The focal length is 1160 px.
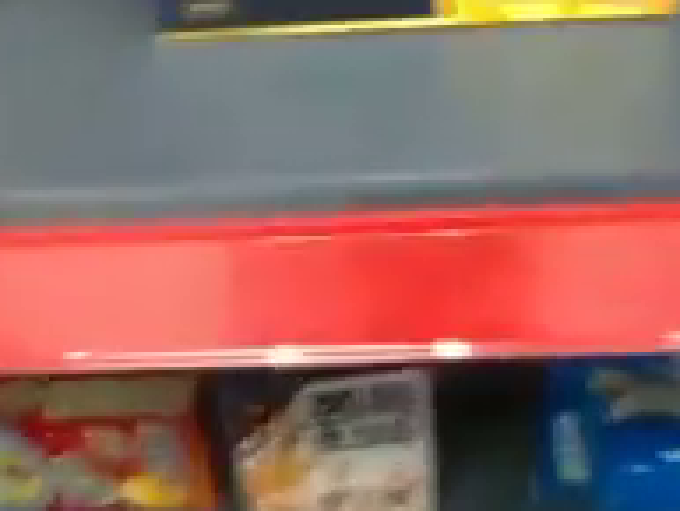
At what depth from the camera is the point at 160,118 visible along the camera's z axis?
0.332 metres

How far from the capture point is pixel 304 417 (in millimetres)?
618

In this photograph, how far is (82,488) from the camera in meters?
0.674

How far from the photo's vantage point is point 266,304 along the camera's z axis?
1.000ft

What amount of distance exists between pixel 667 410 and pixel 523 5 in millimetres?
296

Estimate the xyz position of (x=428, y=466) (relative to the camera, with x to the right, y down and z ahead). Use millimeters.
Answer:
(50, 117, 645)

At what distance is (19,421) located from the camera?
0.626m

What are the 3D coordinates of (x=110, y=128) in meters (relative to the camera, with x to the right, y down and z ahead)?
(-0.063, -0.035, 0.331)

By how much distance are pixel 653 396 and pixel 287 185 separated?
0.335 metres

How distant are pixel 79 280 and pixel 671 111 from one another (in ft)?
0.540

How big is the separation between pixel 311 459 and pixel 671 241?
375mm

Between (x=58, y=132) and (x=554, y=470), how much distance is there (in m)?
0.485

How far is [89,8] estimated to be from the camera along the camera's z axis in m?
0.381

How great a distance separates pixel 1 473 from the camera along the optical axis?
0.657m

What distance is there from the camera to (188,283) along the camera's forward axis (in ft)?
0.996

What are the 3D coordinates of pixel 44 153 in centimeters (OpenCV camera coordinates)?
(-8.0, -2.8, 32.4)

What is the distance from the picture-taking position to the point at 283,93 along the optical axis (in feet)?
1.108
